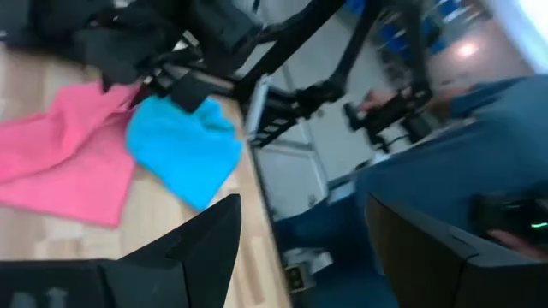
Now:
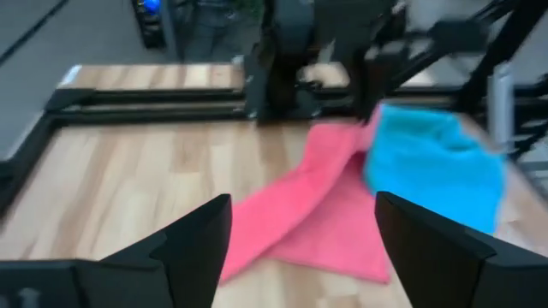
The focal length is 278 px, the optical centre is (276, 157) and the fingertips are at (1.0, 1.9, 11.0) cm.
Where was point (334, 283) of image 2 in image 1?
[58, 227]
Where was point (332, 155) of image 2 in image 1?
[87, 112]
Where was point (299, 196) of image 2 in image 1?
[40, 143]
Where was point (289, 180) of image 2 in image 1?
[30, 125]
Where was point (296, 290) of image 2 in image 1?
[11, 233]
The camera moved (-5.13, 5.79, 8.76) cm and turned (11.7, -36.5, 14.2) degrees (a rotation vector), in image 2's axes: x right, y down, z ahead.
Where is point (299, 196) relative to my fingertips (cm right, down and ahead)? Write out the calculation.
Match in image 1: (40, 143)
Lens distortion: small
Without the rotation = (40, 143) rotated by (-11.7, 36.5, -14.2) degrees = (263, 225)
Disparity in x = 263 - 299 = -36 px
Pixels from centre = 263 - 276 = -13 px
Depth = (focal length * move right - pixels from centre * move ahead) / disparity = (278 * (-5.13) - (-13) * 8.76) / (-36) = (-1426.14 - (-113.88)) / (-36) = -1312.26 / (-36) = 36.5 cm
Right of the camera = (x - centre x) * depth / focal length = (299 - 276) * 36.5 / 278 = 3.0 cm
Down from the camera = (y - centre y) * depth / focal length = (196 - 157) * 36.5 / 278 = 5.1 cm
Offset = (right, down, depth) - fingertips = (3.0, 5.1, 36.5) - (1.0, 1.9, 11.0) = (2.0, 3.2, 25.5) cm
Would the fingertips close on that exact spot? no
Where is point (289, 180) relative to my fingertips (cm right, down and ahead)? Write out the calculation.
Match in image 1: (30, 125)
Lens distortion: small, but the parallax is too slight for a reliable depth
Depth: about 37.3 cm
Right of the camera = (x - centre x) * depth / focal length = (289 - 276) * 37.3 / 278 = 1.7 cm
Down from the camera = (y - centre y) * depth / focal length = (180 - 157) * 37.3 / 278 = 3.1 cm
Offset = (right, down, depth) - fingertips = (1.7, 3.1, 37.3) - (1.0, 1.9, 11.0) = (0.7, 1.2, 26.3) cm
Would the fingertips close on that exact spot? no
